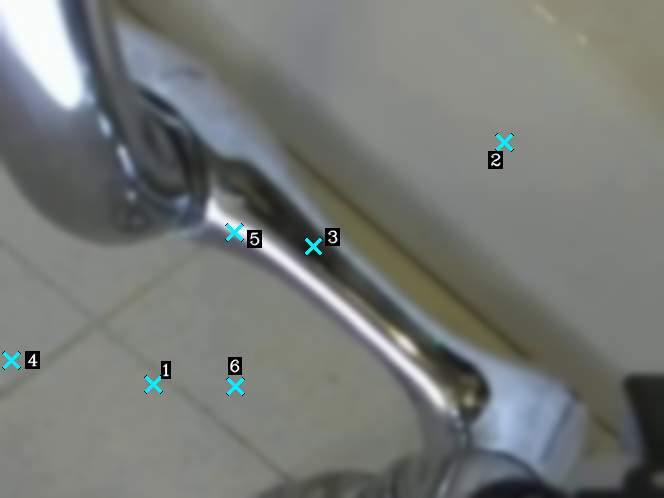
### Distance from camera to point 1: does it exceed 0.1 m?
Yep

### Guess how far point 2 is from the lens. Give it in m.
Approximately 0.412 m

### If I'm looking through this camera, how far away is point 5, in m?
Approximately 0.210 m

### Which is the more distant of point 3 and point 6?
Point 6

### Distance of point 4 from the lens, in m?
Approximately 0.273 m

